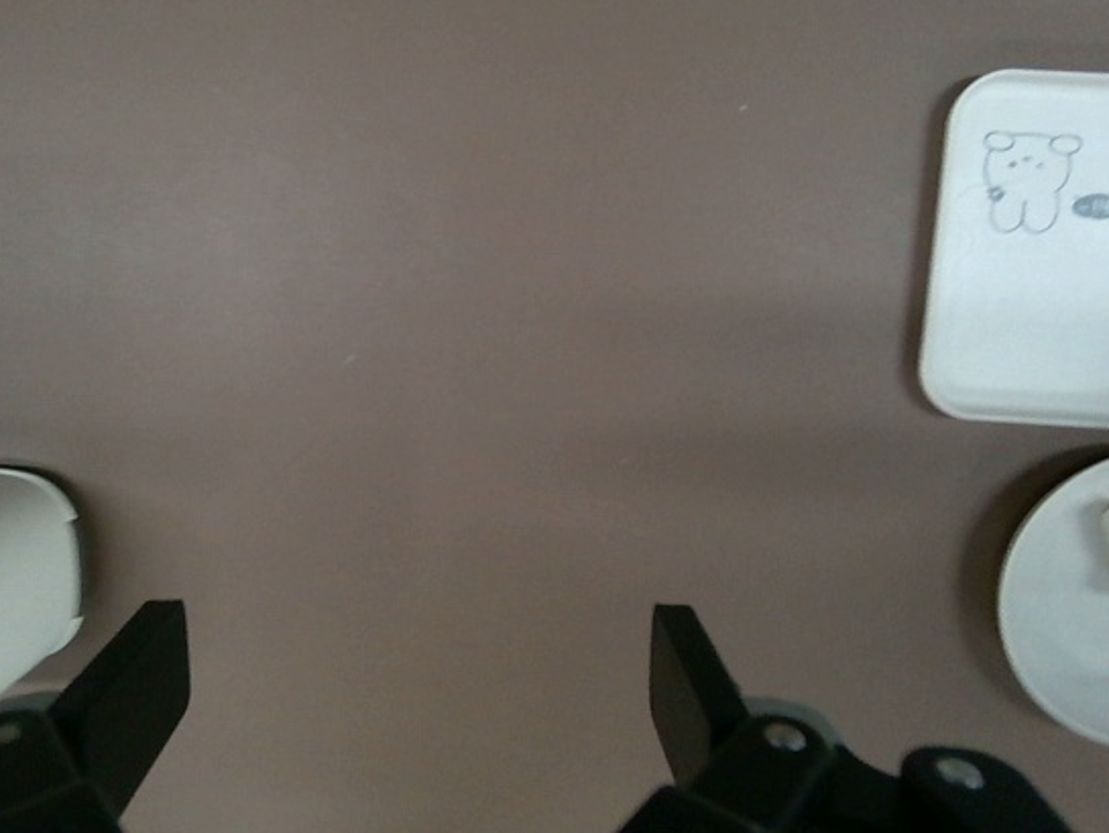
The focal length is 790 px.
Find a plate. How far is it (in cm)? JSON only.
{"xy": [1063, 640], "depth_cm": 51.8}
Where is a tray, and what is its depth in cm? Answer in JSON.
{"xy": [1032, 304], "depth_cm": 50.6}
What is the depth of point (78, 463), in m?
0.55
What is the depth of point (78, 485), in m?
0.55
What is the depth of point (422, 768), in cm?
55.3
